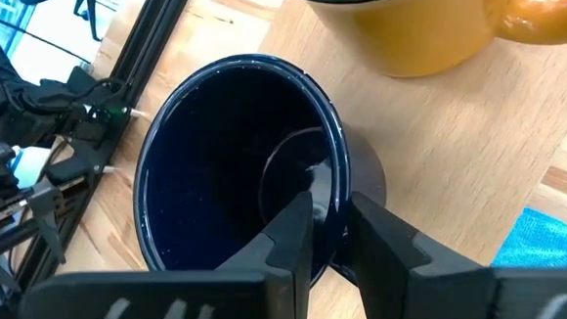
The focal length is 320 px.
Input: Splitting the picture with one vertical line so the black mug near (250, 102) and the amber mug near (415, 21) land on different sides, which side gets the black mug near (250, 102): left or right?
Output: Left
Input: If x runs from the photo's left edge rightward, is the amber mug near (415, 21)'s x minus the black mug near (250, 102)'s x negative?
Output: No
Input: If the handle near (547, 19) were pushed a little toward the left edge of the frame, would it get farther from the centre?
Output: No
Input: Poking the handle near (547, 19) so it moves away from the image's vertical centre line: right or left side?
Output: Left
